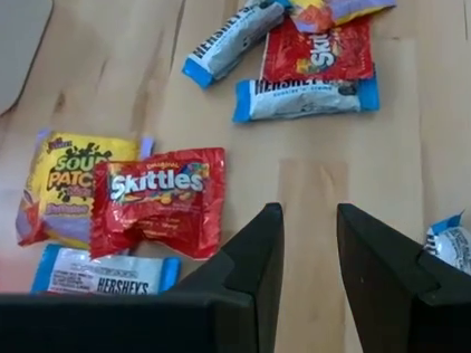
If the yellow Sour Patch packet at pixel (57,200) stays put and the red packet at pixel (327,56) is nudged so they touch, which way is the red packet at pixel (327,56) nudged, right or left, as the camera sees it? left
If the arm was aimed at the red packet at pixel (327,56) but stopped at the yellow Sour Patch packet at pixel (57,200), on which side of its target did it miss, right or left? left
